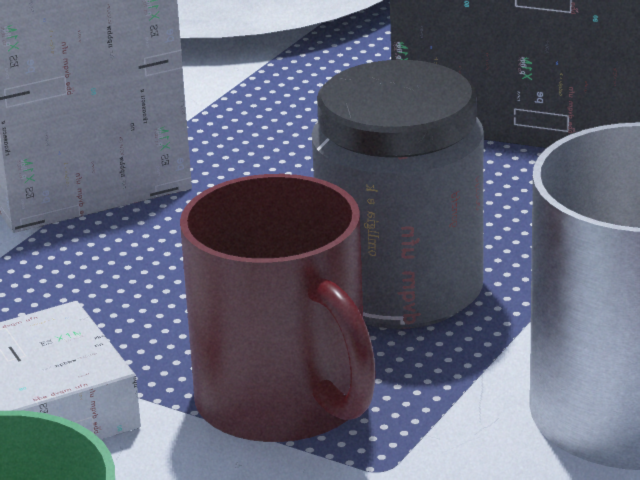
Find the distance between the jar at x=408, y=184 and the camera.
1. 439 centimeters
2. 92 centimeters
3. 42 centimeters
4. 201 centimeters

2

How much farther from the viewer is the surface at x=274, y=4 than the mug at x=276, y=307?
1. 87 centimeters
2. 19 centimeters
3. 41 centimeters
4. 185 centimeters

3

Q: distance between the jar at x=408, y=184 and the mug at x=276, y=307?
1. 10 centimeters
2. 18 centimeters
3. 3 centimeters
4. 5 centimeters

1

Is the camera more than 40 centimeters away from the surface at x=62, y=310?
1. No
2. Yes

2

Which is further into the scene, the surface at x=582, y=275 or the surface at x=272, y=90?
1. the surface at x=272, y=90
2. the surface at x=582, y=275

1

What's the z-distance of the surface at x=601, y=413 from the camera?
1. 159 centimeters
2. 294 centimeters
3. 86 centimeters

3

